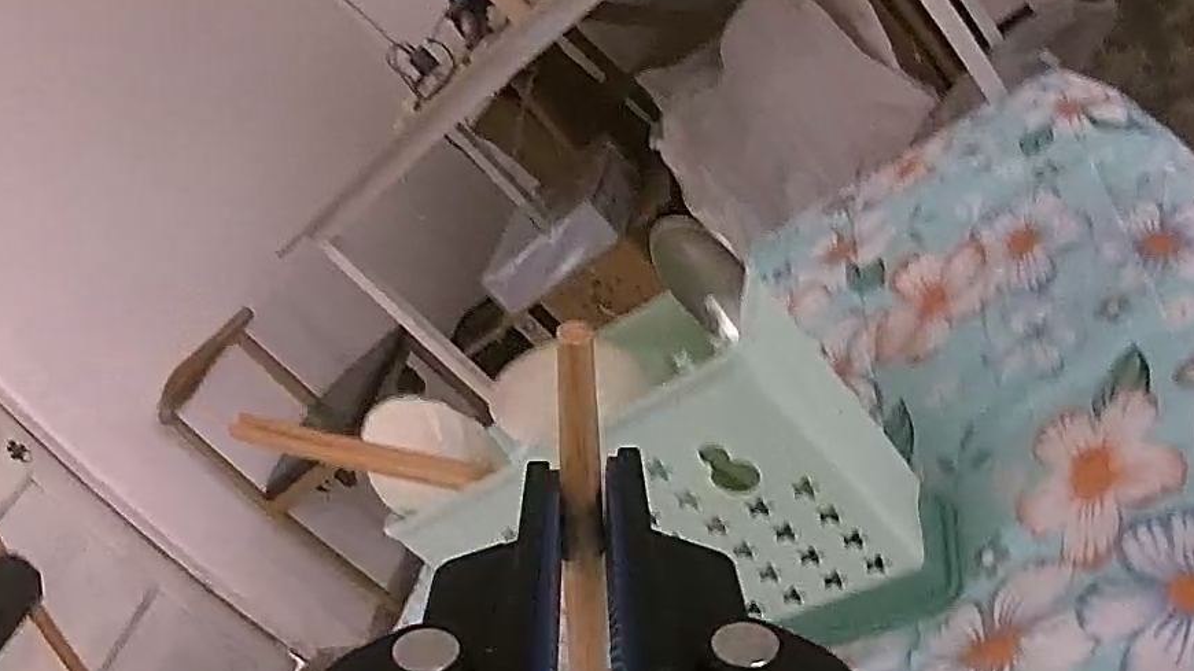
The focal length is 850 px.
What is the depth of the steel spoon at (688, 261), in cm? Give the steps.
Physical span ~ 4.5 cm
Opposite edges: (652, 223), (740, 314)
Span in pixels = sqrt((740 - 652)**2 + (314 - 223)**2) = 127 px
Depth = focal length * physical span / span in pixels = 850 * 4.5 / 127 = 30.1 cm
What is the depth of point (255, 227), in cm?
219.2
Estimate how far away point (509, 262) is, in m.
1.65
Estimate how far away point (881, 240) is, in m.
0.46
